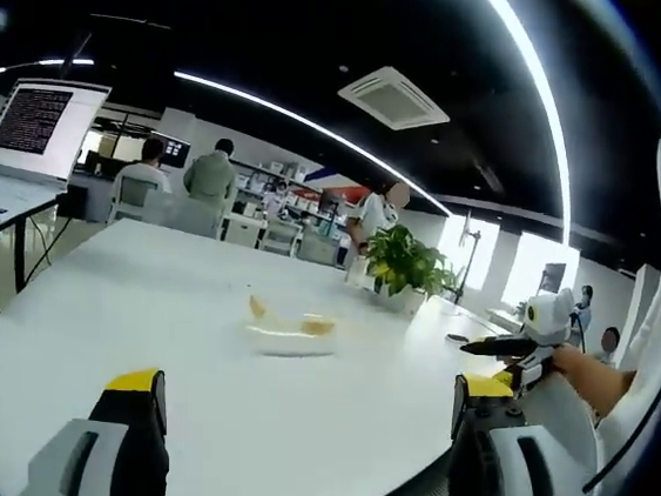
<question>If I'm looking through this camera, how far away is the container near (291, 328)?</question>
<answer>37.3 centimeters.</answer>
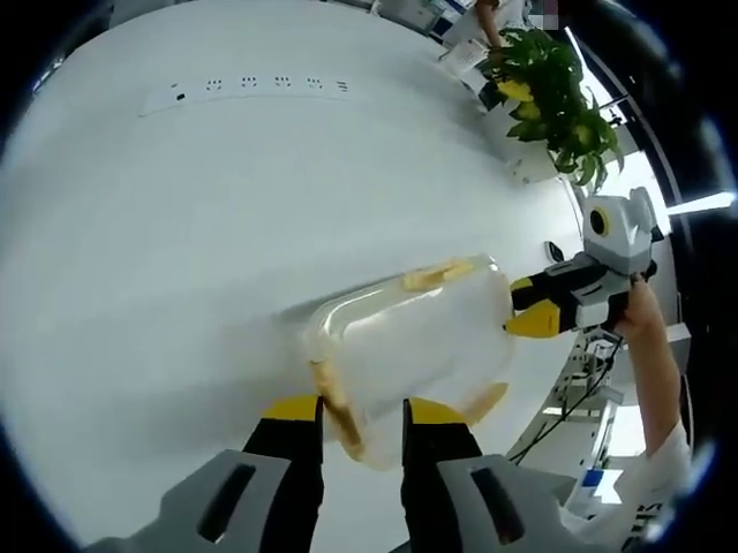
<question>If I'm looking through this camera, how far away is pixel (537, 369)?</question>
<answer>35.4 centimeters.</answer>
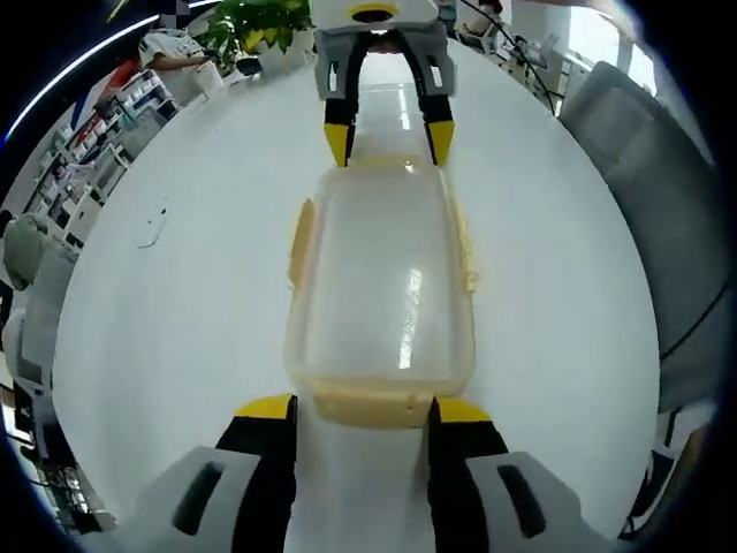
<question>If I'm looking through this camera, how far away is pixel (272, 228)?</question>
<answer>19.0 centimeters.</answer>
